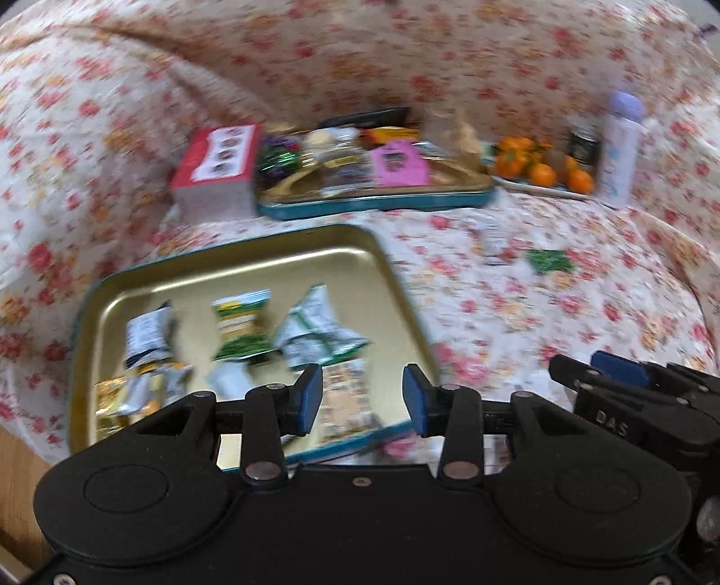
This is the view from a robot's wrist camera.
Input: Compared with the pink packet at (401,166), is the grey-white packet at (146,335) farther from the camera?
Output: No
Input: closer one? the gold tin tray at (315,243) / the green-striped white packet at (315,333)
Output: The green-striped white packet
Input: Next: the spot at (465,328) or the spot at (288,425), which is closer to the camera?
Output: The spot at (288,425)
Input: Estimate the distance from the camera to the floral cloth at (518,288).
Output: 32.1cm
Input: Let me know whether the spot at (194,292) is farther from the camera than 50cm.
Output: No
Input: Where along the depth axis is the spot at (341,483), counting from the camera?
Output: 5.8cm
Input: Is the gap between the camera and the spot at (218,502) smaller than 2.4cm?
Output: No
